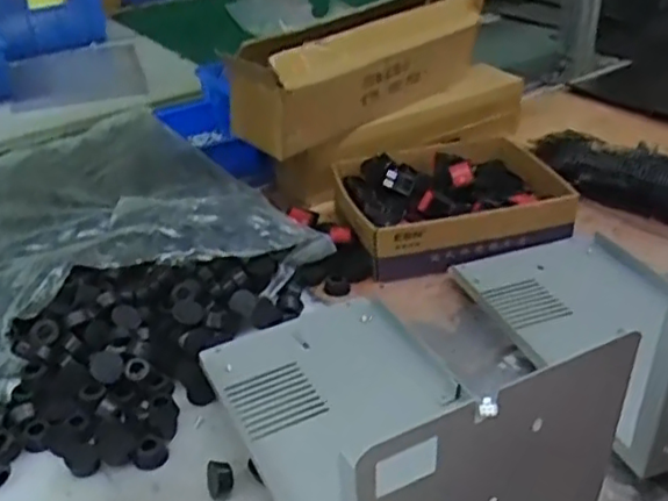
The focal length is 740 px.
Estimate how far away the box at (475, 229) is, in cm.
73.7
